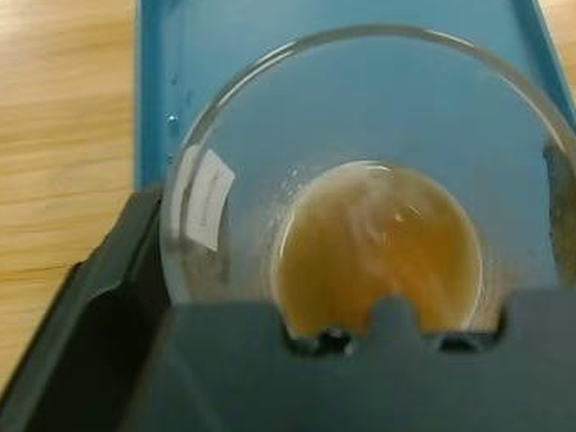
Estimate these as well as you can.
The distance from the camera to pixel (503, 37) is 20.2 centimeters.
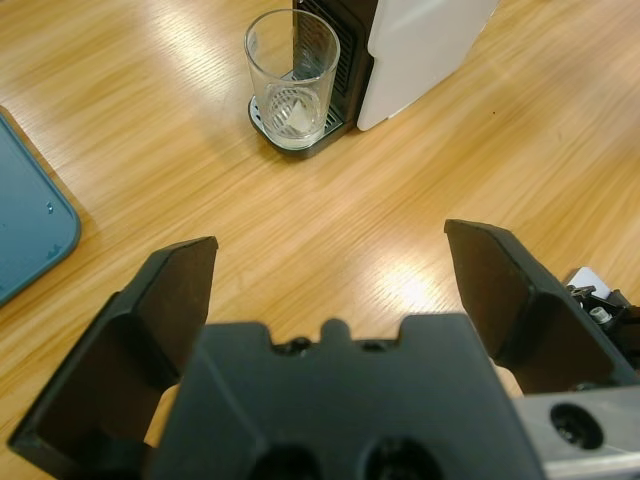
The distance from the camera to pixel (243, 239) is 29.4 centimeters.
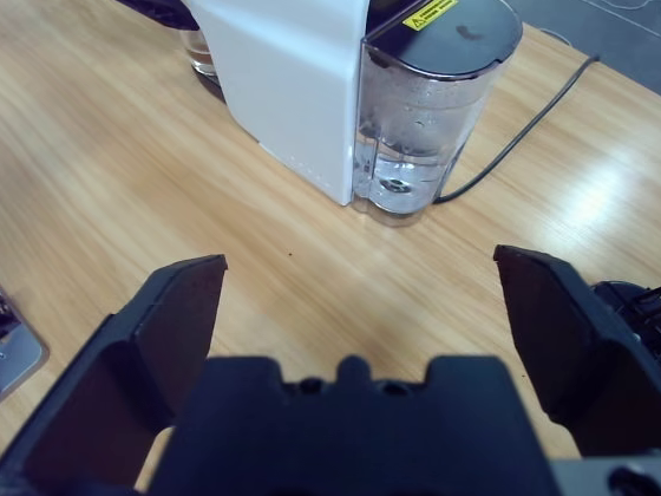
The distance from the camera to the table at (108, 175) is 38.0 centimeters.
